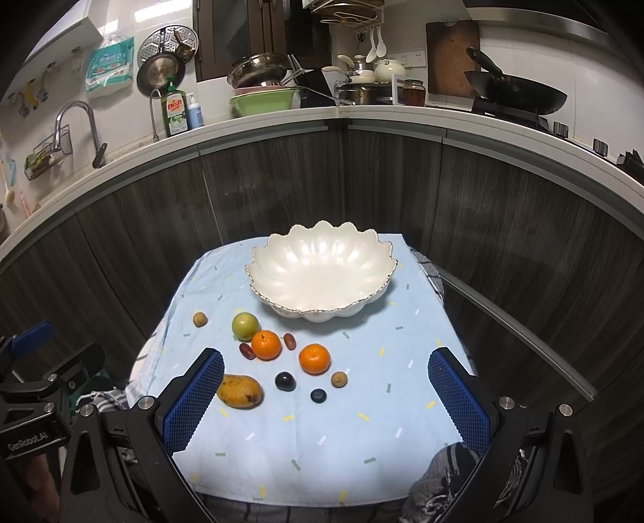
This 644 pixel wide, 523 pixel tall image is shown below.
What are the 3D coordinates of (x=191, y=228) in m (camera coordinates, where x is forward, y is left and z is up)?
(0.618, 0.379, 0.137)

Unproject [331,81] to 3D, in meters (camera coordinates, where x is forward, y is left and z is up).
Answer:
(0.982, -0.031, 0.997)

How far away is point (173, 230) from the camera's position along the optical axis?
1.934 ft

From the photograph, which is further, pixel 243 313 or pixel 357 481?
pixel 243 313

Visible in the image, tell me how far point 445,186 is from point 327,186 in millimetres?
420

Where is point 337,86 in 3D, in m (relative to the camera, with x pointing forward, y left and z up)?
(1.014, -0.063, 0.993)

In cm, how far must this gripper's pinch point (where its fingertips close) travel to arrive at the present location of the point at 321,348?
22.4

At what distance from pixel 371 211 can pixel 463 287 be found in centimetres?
36.3

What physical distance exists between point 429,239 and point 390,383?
0.400 metres

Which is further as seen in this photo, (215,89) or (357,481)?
(215,89)

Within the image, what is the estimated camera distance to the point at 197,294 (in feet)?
1.612

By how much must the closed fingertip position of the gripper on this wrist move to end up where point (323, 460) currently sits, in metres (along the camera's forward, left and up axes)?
(0.108, 0.003, -0.183)

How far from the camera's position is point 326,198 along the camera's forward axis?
2.669ft

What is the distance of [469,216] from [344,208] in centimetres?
49.6

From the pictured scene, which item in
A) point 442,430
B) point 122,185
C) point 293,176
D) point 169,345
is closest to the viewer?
point 442,430

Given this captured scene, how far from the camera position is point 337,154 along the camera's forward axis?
74.4cm

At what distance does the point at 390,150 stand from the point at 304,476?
688 mm

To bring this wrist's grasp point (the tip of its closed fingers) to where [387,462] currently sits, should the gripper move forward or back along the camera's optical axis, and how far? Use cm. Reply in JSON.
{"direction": "forward", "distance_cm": 9.8}

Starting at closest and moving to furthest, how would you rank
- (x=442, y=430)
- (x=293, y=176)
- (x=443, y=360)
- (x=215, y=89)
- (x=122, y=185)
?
(x=443, y=360) < (x=442, y=430) < (x=122, y=185) < (x=293, y=176) < (x=215, y=89)

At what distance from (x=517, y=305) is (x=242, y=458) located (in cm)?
56.7

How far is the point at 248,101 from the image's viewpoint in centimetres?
74.0

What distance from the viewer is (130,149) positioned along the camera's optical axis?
0.693 meters

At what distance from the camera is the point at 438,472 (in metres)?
0.200

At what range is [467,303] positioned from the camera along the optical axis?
0.541 m

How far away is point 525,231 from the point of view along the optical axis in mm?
346

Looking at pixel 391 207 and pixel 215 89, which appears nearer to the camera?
pixel 391 207

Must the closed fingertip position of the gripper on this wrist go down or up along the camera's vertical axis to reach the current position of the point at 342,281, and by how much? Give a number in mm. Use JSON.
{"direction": "up", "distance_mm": 28}
